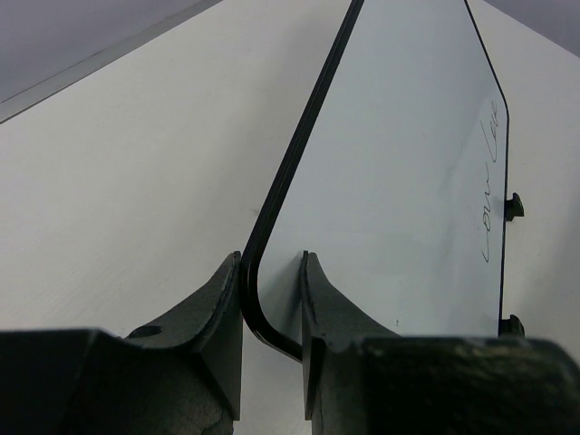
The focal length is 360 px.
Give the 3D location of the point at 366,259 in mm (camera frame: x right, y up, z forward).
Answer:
(41, -20, 188)

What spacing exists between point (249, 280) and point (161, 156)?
30.3cm

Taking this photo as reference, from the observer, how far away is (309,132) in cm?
16.6

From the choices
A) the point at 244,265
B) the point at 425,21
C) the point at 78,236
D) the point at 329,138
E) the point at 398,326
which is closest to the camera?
the point at 244,265

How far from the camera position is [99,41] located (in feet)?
1.41

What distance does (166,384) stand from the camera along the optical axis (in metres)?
0.05

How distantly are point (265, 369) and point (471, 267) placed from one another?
201 millimetres

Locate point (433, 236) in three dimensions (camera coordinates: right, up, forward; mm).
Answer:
(105, -10, 257)

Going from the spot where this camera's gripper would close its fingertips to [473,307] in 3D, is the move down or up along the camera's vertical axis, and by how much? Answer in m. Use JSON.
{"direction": "down", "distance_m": 0.057}

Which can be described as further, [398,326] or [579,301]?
[579,301]

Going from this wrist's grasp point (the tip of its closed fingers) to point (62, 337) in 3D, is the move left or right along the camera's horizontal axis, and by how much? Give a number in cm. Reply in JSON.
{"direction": "left", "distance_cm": 1.7}

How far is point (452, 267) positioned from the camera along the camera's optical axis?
278 mm

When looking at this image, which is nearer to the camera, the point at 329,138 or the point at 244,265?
the point at 244,265

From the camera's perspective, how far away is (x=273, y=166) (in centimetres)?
39.5

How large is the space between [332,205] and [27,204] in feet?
1.00

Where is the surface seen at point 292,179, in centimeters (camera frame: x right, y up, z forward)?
(0.2, 1.8, 15.2)

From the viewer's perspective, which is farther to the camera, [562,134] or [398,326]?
[562,134]

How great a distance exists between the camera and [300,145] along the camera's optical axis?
6.28 inches

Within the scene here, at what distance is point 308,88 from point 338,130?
302 millimetres

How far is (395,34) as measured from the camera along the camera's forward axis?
0.818ft

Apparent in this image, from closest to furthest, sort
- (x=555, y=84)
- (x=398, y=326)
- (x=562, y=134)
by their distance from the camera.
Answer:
1. (x=398, y=326)
2. (x=562, y=134)
3. (x=555, y=84)

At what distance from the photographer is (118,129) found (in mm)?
379

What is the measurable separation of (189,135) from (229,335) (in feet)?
1.16

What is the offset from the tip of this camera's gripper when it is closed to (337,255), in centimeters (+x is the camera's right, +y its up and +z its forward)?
(2.8, 0.1, 2.0)

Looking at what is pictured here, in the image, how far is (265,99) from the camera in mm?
437

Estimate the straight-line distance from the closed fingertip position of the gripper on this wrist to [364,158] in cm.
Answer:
8.6

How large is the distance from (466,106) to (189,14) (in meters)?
0.38
